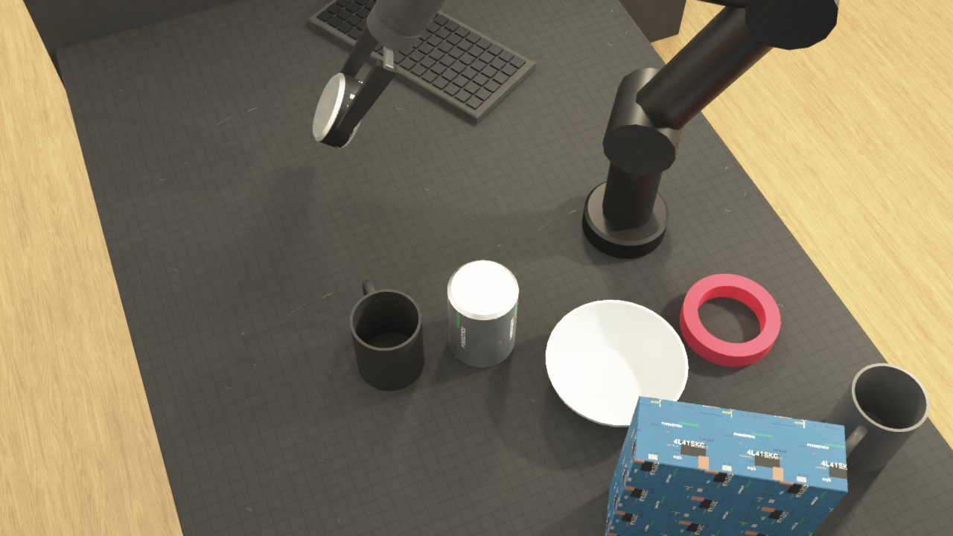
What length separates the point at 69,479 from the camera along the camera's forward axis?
1855mm

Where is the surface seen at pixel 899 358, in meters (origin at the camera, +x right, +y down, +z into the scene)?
(0.862, 0.185, 2.016)

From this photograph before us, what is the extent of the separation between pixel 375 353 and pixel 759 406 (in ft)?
1.37

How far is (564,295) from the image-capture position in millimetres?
1147

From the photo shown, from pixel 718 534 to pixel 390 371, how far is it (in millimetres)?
364

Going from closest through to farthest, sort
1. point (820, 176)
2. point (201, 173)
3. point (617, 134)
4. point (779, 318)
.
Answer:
point (617, 134) → point (779, 318) → point (201, 173) → point (820, 176)

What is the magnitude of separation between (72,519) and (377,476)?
104.5cm

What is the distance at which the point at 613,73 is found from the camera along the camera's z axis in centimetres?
134.9

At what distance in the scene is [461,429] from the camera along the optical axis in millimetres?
1051

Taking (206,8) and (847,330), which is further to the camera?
(206,8)

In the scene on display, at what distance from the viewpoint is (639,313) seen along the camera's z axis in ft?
3.59

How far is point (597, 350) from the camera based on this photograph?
1.10 metres

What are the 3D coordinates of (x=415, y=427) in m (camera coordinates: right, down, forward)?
(-0.065, 0.170, 1.052)

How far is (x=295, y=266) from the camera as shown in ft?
3.83

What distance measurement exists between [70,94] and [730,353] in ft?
3.00

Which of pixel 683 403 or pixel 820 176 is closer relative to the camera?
pixel 683 403

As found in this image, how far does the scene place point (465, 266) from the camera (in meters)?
1.04
